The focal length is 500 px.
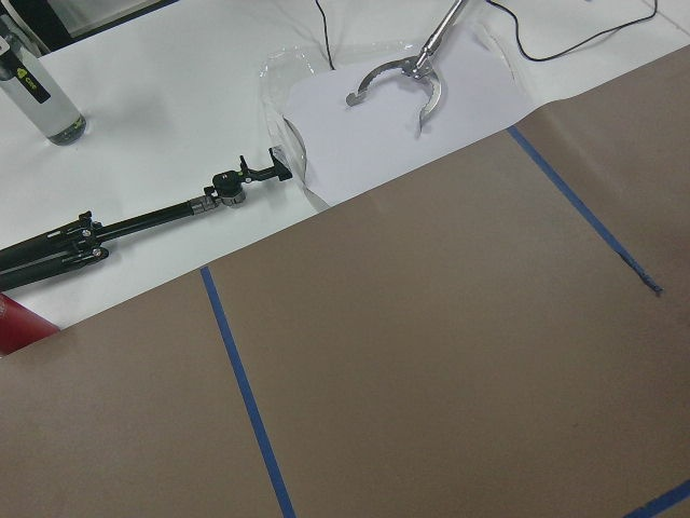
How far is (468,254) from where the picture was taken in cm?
53.5

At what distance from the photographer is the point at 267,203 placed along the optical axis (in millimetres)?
725

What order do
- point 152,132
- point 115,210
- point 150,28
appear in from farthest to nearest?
point 150,28
point 152,132
point 115,210

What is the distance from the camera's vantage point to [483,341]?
0.487m

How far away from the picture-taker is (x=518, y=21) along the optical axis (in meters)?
0.855

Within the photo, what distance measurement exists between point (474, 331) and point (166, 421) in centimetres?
31.4

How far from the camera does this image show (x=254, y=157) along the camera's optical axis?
0.771 meters

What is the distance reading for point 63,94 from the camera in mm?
804

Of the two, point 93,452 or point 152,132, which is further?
point 152,132

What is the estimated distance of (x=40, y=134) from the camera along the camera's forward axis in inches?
33.74

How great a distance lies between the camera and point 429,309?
51.1 cm

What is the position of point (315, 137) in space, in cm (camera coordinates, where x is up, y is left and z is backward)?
(19.1, 4.6, -77.0)

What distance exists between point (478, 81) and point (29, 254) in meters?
0.698

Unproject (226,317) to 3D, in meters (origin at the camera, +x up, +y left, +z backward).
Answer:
(-0.060, 0.127, -0.536)

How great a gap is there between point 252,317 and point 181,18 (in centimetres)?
71.3

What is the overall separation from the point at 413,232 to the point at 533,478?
0.874ft

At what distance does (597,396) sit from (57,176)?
0.818 meters

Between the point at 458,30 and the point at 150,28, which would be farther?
the point at 150,28

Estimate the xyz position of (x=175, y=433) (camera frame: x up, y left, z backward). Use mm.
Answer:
(-165, 164, -483)

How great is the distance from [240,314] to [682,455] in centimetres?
42.5

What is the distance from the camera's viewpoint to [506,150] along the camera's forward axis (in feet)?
1.943

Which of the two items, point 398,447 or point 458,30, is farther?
point 458,30

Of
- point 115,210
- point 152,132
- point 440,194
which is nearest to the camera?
point 440,194
